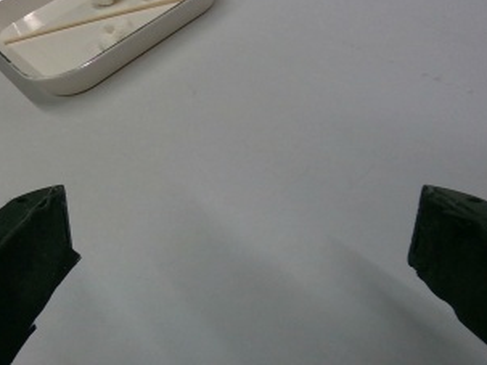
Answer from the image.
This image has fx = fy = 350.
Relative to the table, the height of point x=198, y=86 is 0 mm.
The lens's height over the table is 118 mm.
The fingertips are 26 mm off the table.
